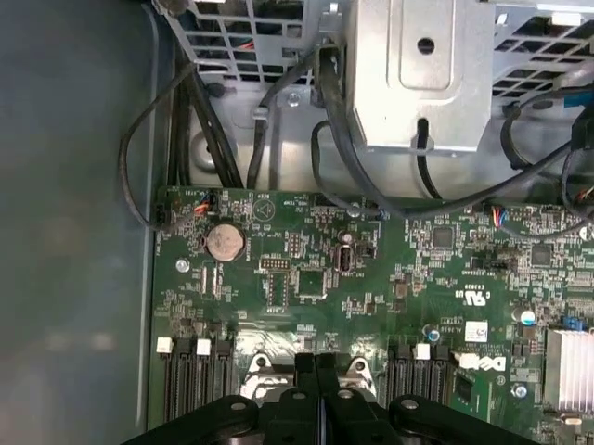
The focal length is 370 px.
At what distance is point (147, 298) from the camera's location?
7.92 inches

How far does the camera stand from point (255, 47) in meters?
0.171

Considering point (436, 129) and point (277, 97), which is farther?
point (277, 97)

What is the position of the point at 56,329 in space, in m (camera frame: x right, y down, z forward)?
(-0.080, 0.035, 0.122)

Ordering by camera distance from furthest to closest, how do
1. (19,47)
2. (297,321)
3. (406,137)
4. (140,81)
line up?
1. (297,321)
2. (140,81)
3. (406,137)
4. (19,47)

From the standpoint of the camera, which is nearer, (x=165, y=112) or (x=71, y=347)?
(x=71, y=347)

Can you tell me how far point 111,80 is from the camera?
153 millimetres

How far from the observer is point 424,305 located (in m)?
0.208

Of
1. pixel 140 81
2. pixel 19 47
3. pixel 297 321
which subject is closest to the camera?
pixel 19 47

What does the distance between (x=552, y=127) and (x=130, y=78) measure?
24.3 cm

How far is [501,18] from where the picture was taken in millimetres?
136

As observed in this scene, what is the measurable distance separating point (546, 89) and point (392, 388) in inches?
7.35

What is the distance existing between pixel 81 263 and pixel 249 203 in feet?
0.305

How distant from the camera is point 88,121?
137 mm

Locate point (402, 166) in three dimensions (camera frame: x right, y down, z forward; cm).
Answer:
(6.5, -3.6, 22.2)

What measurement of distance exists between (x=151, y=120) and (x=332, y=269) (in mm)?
127

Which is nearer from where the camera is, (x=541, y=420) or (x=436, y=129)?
(x=436, y=129)

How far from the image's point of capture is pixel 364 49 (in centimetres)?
12.6

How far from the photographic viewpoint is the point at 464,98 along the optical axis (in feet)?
0.416

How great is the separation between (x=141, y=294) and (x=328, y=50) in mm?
152

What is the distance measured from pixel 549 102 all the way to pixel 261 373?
23.1cm

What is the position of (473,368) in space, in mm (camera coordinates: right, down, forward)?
(102, 81, 209)

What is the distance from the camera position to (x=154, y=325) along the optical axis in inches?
8.06
